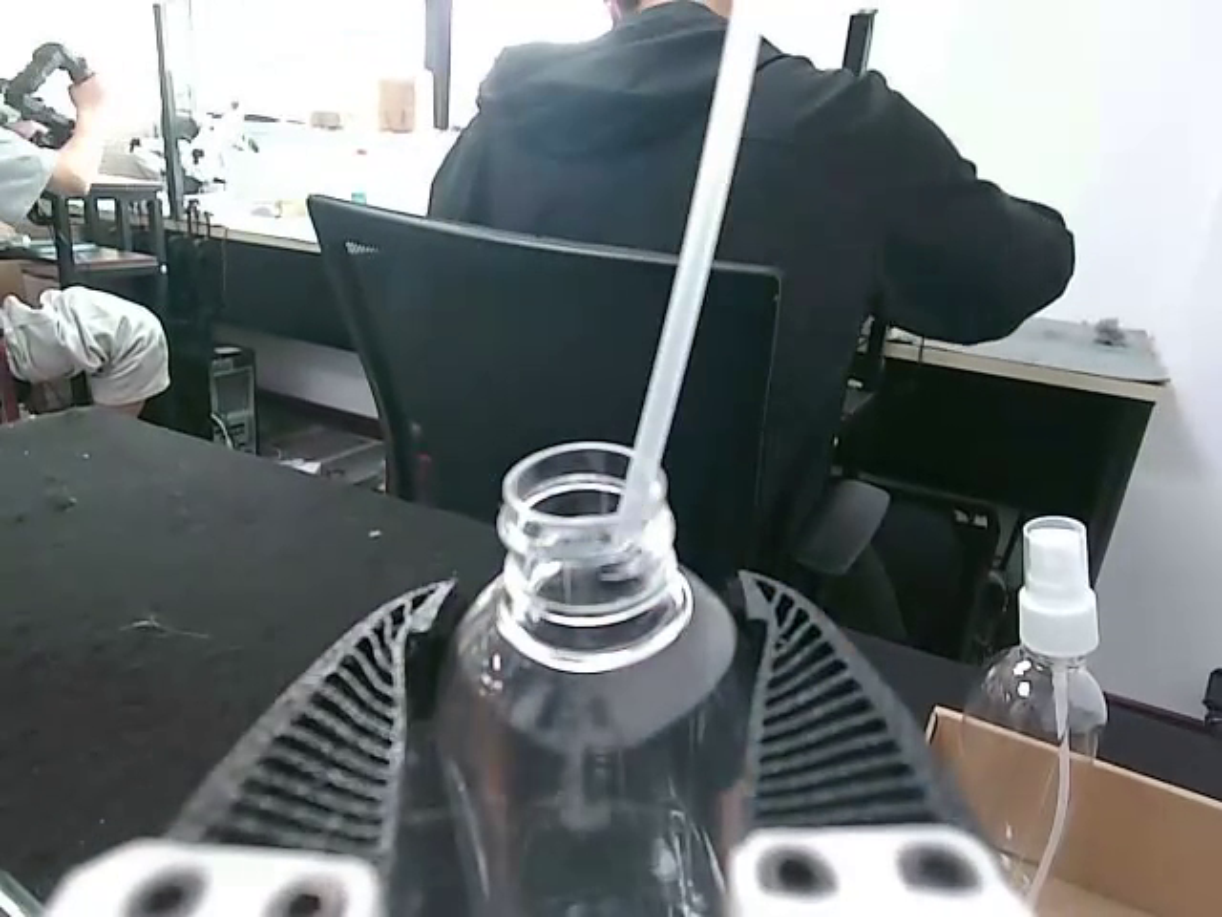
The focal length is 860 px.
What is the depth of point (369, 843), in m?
0.087
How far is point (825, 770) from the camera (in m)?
0.092
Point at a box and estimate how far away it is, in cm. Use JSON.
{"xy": [1138, 854], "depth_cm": 31.6}
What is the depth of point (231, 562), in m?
0.519
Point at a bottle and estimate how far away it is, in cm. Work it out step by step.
Position in the image: (1037, 692)
Endpoints: (976, 686), (1103, 728)
Span in the image = sqrt((1103 - 976)**2 + (728 - 686)**2) = 134 px
Actual span ~ 4.9 cm
Distance from the camera = focal length * actual span / span in the image = 860 * 4.9 / 134 = 31.4 cm
